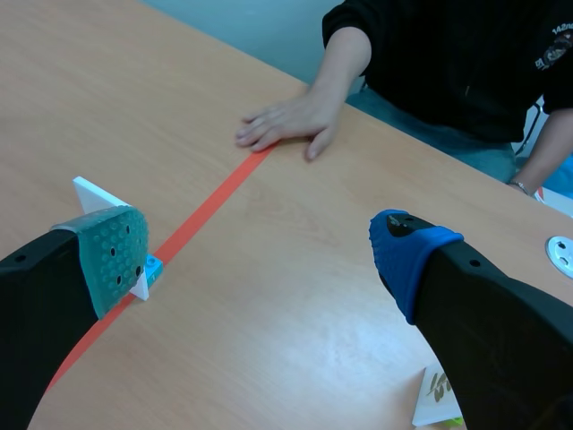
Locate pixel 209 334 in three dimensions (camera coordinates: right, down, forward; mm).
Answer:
(-81, 119, 342)

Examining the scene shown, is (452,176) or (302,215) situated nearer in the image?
(302,215)

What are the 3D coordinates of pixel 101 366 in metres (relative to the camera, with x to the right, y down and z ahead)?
(-0.168, 0.136, 0.306)

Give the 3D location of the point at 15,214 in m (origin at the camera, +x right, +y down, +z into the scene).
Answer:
(-0.299, 0.002, 0.374)

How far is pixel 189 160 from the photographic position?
46.9cm

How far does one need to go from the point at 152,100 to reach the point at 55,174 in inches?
7.10

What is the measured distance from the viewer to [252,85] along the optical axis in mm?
597

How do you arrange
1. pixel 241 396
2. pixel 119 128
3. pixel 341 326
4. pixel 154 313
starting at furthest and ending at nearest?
pixel 119 128, pixel 341 326, pixel 154 313, pixel 241 396

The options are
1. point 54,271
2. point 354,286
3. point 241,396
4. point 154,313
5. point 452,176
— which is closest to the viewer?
point 54,271

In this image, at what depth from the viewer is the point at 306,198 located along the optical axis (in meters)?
0.472

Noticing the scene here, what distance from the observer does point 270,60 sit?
1.072 m

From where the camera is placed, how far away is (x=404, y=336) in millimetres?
383

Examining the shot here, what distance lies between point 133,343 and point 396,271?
0.298 m

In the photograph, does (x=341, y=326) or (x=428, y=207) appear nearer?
(x=341, y=326)

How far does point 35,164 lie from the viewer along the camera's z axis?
41.6 centimetres

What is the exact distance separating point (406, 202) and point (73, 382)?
44.2 cm

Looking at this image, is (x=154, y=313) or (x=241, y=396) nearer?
(x=241, y=396)

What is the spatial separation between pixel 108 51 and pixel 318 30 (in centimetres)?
60.7

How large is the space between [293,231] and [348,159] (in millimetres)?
168

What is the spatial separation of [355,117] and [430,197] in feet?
0.619

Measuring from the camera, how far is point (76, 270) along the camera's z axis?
0.094 m

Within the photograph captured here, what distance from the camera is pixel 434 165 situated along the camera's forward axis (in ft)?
1.877

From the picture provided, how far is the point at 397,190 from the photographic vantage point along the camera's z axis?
20.41 inches
